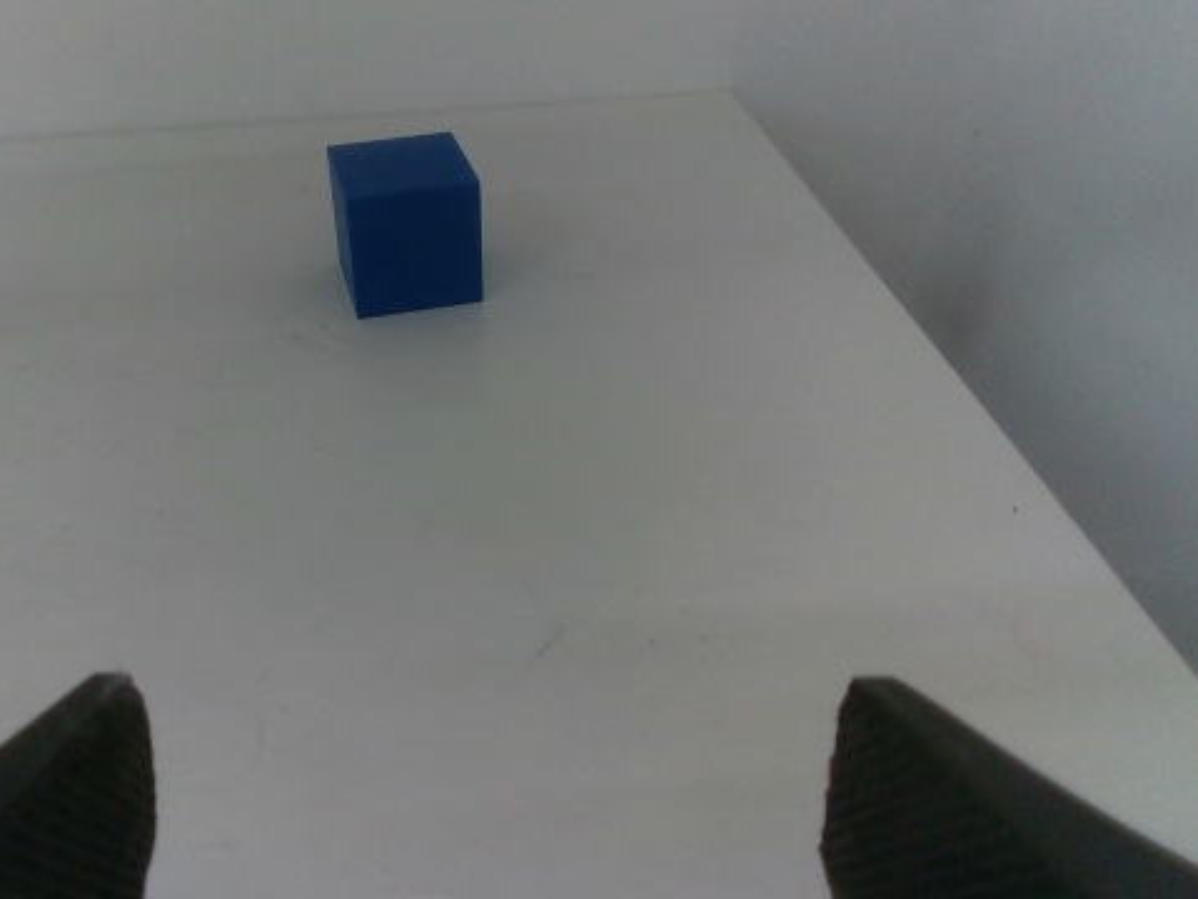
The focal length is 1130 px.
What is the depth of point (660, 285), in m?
0.46
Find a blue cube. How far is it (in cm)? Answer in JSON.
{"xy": [410, 233], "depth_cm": 42.8}
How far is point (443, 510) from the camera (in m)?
0.35
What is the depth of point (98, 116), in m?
0.61
